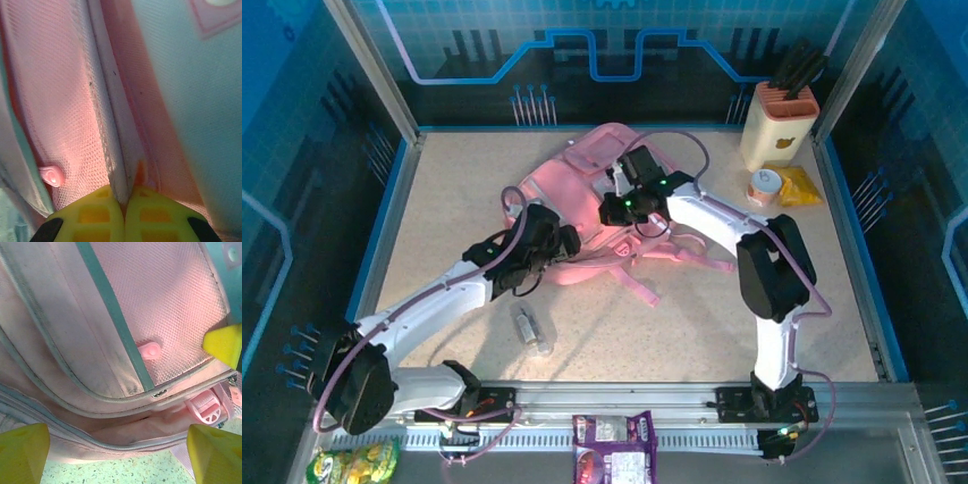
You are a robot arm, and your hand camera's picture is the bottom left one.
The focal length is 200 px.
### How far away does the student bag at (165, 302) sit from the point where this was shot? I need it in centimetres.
15.9

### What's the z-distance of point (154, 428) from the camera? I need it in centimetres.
18.2

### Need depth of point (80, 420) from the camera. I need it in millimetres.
164

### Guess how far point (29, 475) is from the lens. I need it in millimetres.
74

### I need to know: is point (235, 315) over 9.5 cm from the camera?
Yes

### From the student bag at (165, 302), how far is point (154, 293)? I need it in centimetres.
1.2

